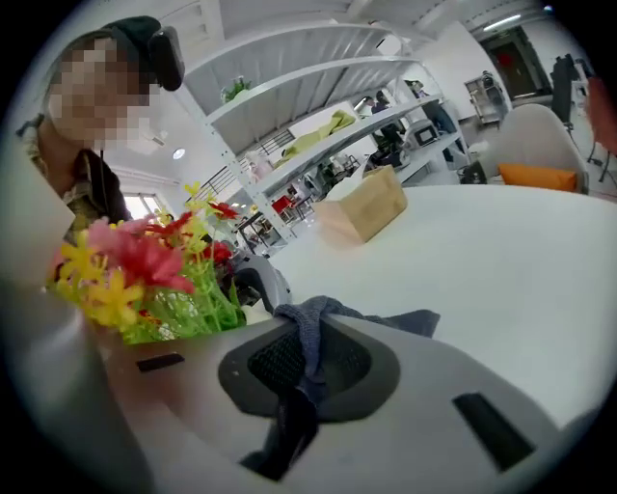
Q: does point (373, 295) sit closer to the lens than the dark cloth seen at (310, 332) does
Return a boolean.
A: false
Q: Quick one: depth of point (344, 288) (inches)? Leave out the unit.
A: 7.2
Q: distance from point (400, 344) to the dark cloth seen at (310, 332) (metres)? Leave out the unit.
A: 0.055
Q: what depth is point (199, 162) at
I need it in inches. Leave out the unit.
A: 195.9
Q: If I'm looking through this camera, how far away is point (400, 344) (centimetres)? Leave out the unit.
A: 6.0
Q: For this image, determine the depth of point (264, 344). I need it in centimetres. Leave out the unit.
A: 6.4
